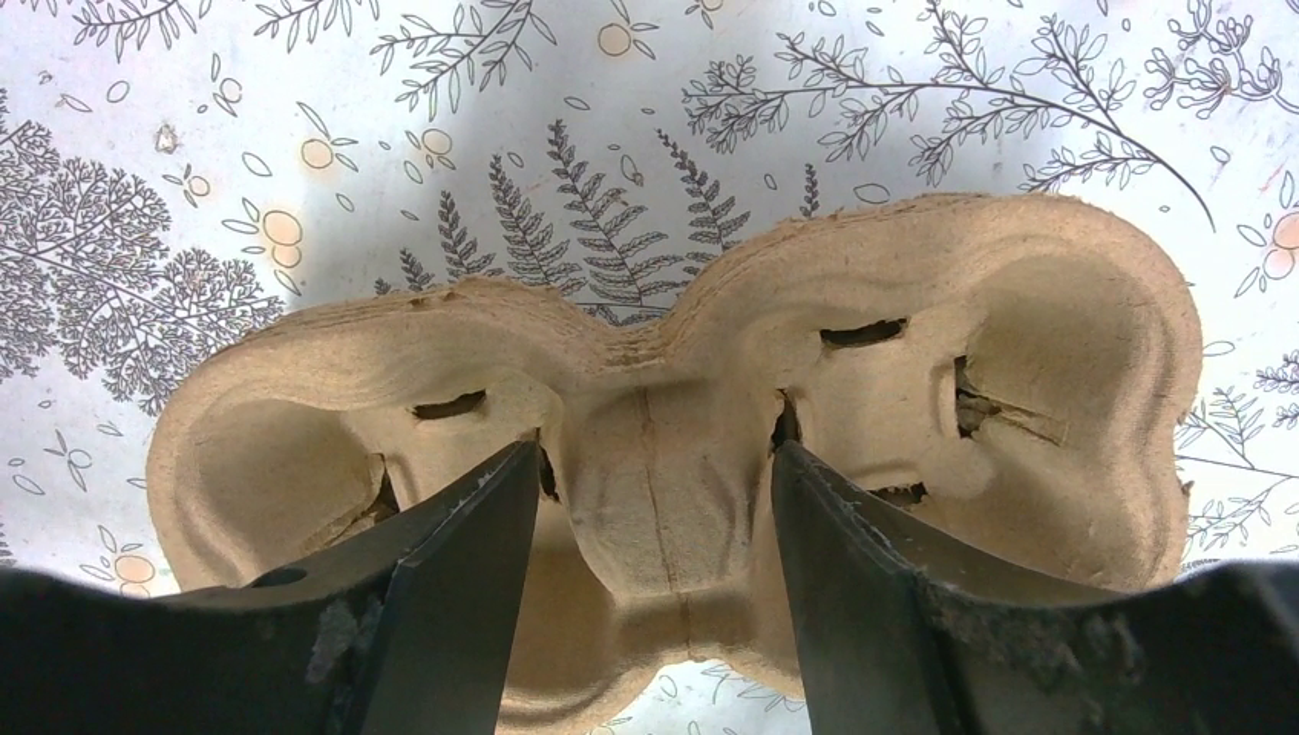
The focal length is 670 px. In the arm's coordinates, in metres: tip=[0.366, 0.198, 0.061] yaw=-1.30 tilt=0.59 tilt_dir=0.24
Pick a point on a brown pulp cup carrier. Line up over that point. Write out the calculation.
Brown pulp cup carrier: at (967, 328)
Going straight down, the gripper lands at: (652, 456)
Offset right in the image ≈ 0.070 m
Offset up in the image ≈ 0.028 m
Image right, in the arm's axes = (cos(yaw), sin(yaw)) = (cos(-1.30), sin(-1.30)) = (0.267, -0.964)
Image up, in the arm's axes = (-sin(yaw), cos(yaw)) = (0.964, 0.267)
Move = offset right * image right + offset up * image up = 0.070 * (0.267, -0.964) + 0.028 * (0.964, 0.267) = (0.046, -0.060) m
Target = tip + move = (0.366, 0.198) + (0.046, -0.060) = (0.412, 0.138) m
Distance to move = sqrt(0.046^2 + (-0.060)^2) = 0.076 m
Lined up to begin with (within 0.02 m)? 0.076 >= 0.02, so no
